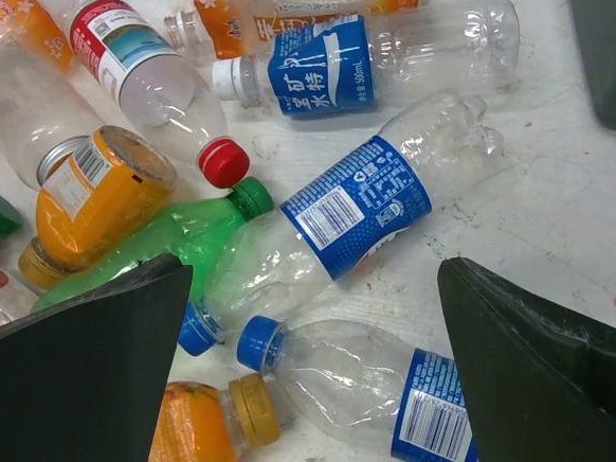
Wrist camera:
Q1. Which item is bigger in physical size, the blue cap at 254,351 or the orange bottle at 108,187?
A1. the orange bottle

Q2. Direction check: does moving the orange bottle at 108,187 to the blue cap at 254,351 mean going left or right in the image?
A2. right

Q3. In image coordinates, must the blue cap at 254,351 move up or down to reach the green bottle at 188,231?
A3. up

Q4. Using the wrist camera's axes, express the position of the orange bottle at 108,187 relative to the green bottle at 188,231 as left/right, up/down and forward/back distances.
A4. 49 millimeters left, 28 millimeters up, 3 millimeters back

